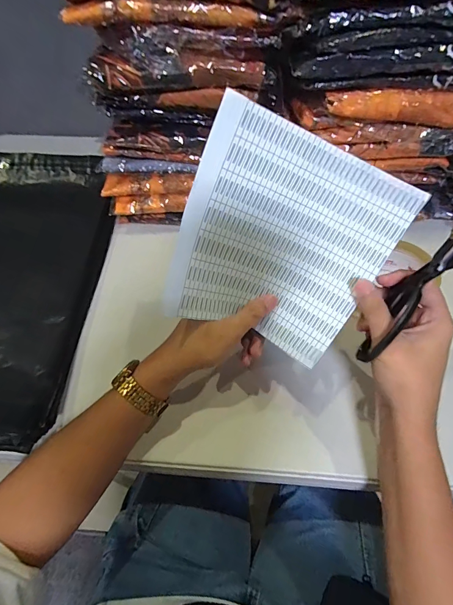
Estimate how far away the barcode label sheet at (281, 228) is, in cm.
32.3
